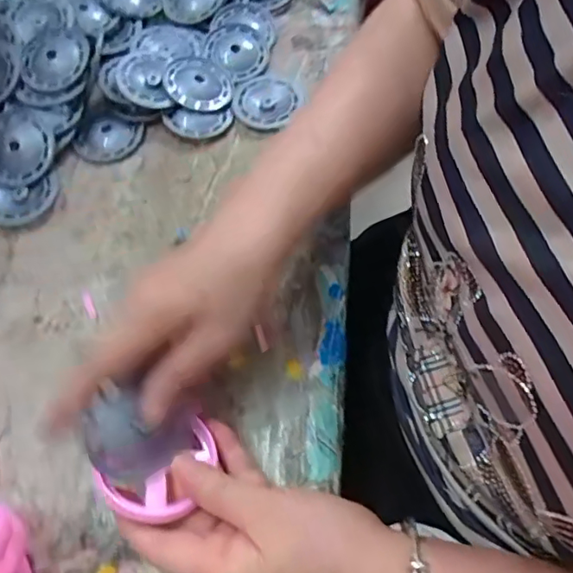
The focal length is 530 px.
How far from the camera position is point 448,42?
0.278 m

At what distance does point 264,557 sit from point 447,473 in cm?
12.4

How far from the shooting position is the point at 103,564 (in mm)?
295

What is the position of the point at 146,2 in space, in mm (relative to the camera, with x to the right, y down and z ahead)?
(-126, -255, 493)

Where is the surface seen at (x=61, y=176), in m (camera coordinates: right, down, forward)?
(-0.174, -0.084, 0.418)

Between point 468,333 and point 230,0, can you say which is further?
point 230,0

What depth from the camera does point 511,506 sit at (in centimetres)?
25.8

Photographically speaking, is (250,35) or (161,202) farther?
(250,35)

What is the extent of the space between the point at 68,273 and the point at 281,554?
247mm

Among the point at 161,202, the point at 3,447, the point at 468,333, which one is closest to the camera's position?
the point at 468,333

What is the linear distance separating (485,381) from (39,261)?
1.032 ft

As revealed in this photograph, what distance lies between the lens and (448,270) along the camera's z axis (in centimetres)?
25.5

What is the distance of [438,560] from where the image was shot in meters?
0.246

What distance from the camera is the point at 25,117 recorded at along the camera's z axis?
1.353ft

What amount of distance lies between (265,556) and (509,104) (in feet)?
0.747

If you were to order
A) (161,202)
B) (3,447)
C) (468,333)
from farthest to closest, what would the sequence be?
(161,202) → (3,447) → (468,333)

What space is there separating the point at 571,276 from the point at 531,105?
72 mm

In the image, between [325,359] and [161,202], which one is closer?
[325,359]

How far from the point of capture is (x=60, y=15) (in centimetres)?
45.1

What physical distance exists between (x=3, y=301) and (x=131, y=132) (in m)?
0.165

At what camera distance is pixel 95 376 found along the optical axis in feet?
0.855

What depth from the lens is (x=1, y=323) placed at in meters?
0.372

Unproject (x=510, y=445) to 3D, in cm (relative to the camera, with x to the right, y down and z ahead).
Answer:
(9.7, 6.9, 22.8)
